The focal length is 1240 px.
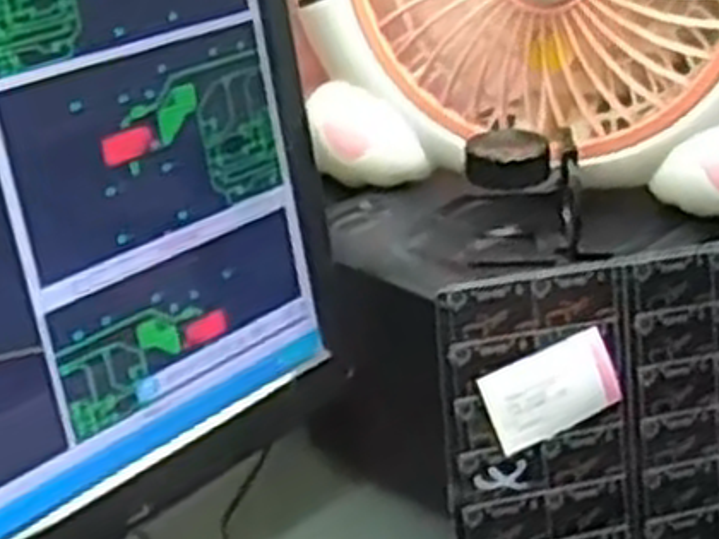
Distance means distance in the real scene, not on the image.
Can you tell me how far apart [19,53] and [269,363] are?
0.580ft

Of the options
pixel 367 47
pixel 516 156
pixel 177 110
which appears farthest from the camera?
pixel 367 47

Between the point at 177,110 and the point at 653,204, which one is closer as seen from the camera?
the point at 177,110

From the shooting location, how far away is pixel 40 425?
18.69 inches

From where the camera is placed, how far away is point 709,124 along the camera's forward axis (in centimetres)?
58.4

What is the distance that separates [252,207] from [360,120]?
11.8 centimetres

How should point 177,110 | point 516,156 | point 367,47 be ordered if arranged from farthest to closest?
point 367,47 → point 516,156 → point 177,110

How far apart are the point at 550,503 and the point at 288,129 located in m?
0.20

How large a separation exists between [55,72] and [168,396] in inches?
5.42

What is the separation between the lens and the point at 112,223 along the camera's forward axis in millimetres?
487

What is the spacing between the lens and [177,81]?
498mm

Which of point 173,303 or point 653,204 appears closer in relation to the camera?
point 173,303

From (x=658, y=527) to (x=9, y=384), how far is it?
0.29 meters

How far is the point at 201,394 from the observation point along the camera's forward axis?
0.53 m

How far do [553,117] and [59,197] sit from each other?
245 millimetres

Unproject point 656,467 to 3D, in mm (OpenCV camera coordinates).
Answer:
(134, 90, 556)

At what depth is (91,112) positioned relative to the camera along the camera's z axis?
47.2 cm

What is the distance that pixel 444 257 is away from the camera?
1.906 feet

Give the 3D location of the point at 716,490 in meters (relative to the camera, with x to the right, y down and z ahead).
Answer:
(0.164, 0.102, 0.562)

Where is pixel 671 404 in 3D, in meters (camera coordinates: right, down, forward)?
(0.140, 0.061, 0.549)

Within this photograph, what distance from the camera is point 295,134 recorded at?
545 mm

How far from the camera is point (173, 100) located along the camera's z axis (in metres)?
0.50
